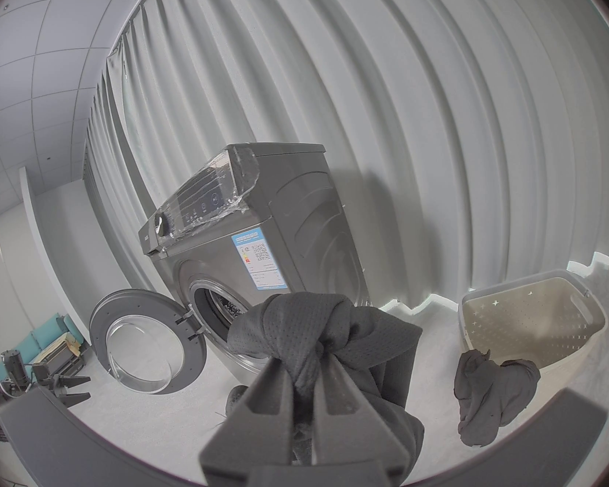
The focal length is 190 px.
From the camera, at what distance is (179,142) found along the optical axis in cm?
96.0

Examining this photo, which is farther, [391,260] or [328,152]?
[391,260]

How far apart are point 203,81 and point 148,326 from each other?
1.153 m

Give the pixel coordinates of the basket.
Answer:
(534, 312)

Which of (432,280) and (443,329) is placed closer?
(443,329)

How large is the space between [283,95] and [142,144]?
1.233 m

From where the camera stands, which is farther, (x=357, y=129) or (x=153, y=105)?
(x=153, y=105)

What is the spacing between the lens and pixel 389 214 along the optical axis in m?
0.730

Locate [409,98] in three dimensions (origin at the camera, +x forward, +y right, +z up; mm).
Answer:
(528, 381, 517)

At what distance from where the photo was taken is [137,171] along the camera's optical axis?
4.048 ft

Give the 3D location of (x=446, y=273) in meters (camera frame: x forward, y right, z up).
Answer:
(0.748, 0.651, -0.139)

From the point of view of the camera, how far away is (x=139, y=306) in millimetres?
487

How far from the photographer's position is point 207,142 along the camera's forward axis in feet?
2.952

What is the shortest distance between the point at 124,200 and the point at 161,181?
0.809 metres

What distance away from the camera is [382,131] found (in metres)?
0.599

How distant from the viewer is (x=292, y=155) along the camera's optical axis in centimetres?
38.5

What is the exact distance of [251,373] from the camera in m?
0.601

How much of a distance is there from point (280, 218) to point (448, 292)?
91.4cm
